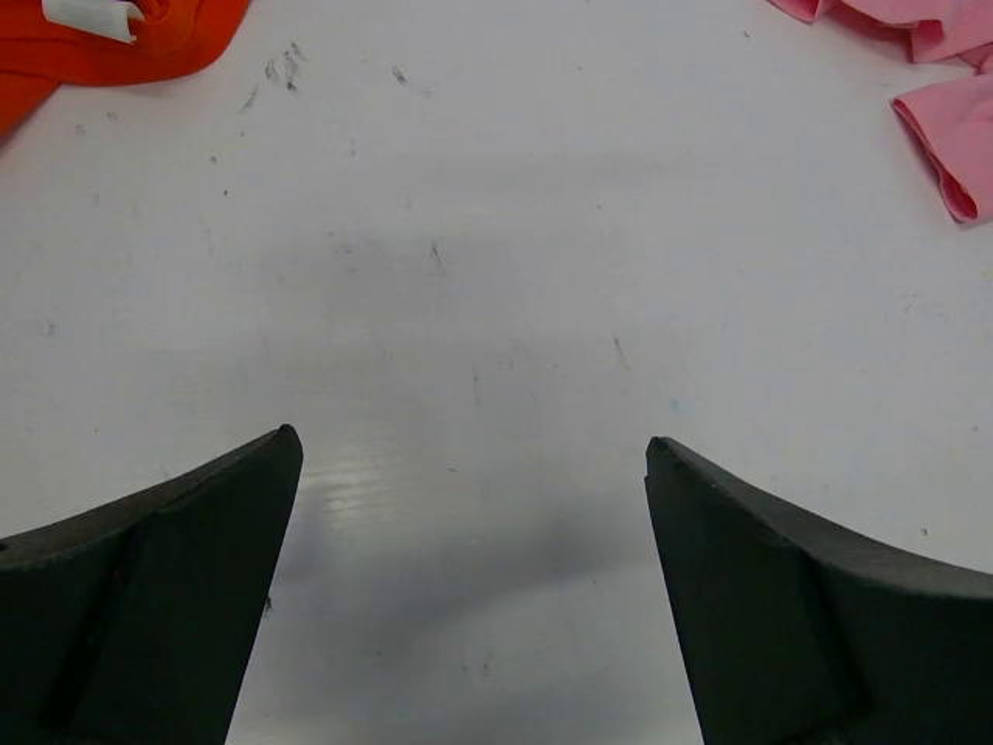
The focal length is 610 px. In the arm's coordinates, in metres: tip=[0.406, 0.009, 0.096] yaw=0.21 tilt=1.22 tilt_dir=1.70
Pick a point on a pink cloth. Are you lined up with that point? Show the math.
Pink cloth: pixel (950, 115)
Going straight down, the gripper lands at: (432, 493)
Error right in the image ≈ 0.282 m
Error up in the image ≈ 0.222 m
Image right, in the arm's axes = (cos(yaw), sin(yaw)) = (cos(0.21), sin(0.21)) = (0.978, 0.208)
Image up, in the arm's axes = (-sin(yaw), cos(yaw)) = (-0.208, 0.978)
Move = error right × image right + error up × image up = 0.282 × (0.978, 0.208) + 0.222 × (-0.208, 0.978) = (0.230, 0.276) m
Target = tip + move = (0.406, 0.009) + (0.230, 0.276) = (0.636, 0.285) m
Distance to move = √(0.230² + 0.276²) = 0.359 m
Lined up (within 0.02 m)? 0.359 ≥ 0.02, so no
